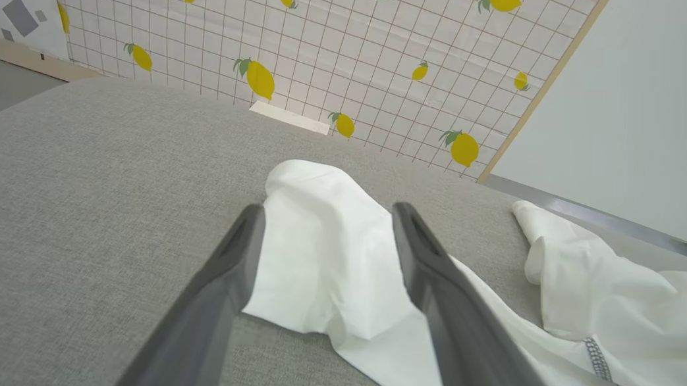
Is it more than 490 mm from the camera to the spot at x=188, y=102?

No.

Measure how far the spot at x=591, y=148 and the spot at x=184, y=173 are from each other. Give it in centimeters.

119.6 cm.

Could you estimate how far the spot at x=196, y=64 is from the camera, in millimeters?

814 mm.

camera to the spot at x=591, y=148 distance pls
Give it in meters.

1.043 m.

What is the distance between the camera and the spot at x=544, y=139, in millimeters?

1039 mm.

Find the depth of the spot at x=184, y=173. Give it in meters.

0.253 m.

